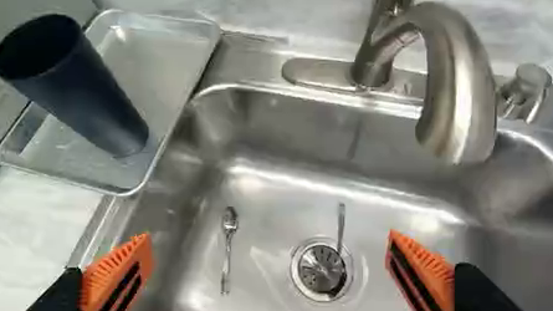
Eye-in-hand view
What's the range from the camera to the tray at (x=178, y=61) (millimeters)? Along the camera's viewing axis, the tray at (x=178, y=61) is 489 mm out.
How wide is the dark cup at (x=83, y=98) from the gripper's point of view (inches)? From the image, the width of the dark cup at (x=83, y=98) is estimated at 3.1 in.
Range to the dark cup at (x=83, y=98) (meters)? Relative to the camera, the dark cup at (x=83, y=98) sits at a depth of 0.304 m.
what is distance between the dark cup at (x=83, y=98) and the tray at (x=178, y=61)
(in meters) The distance separating the dark cup at (x=83, y=98) and the tray at (x=178, y=61) is roughly 0.218 m.
